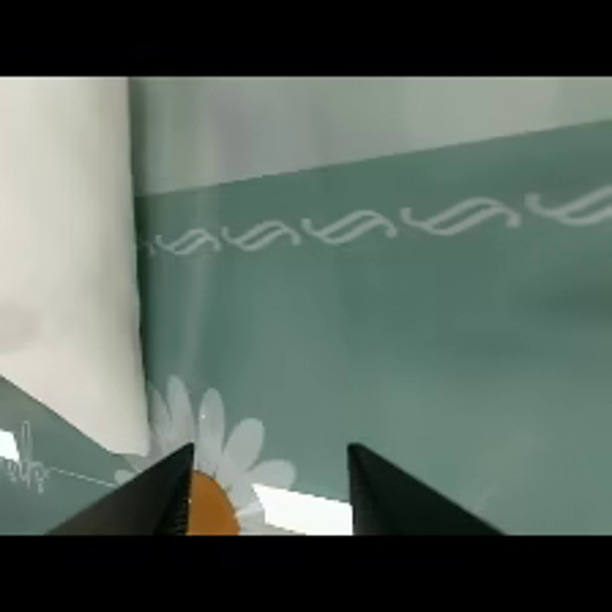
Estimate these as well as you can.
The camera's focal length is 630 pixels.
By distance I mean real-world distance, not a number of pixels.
Prompt: Determine the distance from the point at (219, 351) to the point at (217, 487).
Response: 65mm

Prompt: Determine the distance from the point at (569, 438) to the point at (389, 127).
Response: 103mm

Prompt: Determine the distance from the point at (536, 173) to the point at (187, 151).
Response: 126mm

Prompt: Is the point at (536, 173) nearer the camera than the point at (219, 351), or is it the reverse?
Response: the point at (536, 173)

Prompt: For the point at (217, 487) and the point at (389, 127), how much farther from the camera is the first?
Response: 94mm

